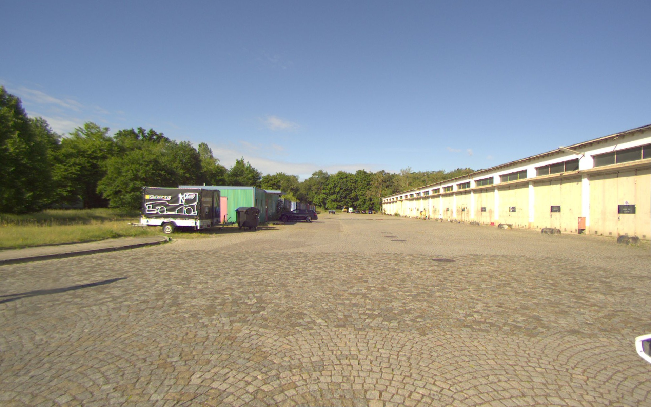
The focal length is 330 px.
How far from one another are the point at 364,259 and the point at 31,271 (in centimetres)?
753

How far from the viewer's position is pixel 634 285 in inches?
257

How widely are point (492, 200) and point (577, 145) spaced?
12.6 m

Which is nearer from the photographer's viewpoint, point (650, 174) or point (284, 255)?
point (284, 255)

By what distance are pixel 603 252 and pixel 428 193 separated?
46.9 m

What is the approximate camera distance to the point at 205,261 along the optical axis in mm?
8445

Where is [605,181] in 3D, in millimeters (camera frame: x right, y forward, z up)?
(16414, 19724, 1362)

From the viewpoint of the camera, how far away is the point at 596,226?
20398 millimetres

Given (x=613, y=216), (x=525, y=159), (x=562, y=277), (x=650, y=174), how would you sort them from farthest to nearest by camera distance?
(x=525, y=159), (x=613, y=216), (x=650, y=174), (x=562, y=277)

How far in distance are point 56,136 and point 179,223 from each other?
52.6 meters

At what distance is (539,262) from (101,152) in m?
77.5

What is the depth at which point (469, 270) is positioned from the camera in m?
7.91

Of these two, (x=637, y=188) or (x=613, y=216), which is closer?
(x=637, y=188)

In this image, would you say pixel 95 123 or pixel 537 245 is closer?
pixel 537 245

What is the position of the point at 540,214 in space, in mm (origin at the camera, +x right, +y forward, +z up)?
(16549, 25987, -639)

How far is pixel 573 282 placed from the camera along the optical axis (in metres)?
6.81

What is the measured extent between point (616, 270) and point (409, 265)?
16.4 feet

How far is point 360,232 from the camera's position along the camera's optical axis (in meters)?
19.0

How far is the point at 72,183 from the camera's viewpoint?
173 feet

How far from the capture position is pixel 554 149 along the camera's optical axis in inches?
945

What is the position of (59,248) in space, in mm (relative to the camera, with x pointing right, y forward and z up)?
(-8241, 10230, -1243)

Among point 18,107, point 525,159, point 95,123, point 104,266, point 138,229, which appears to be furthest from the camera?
point 95,123

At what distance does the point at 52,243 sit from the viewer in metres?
10.6
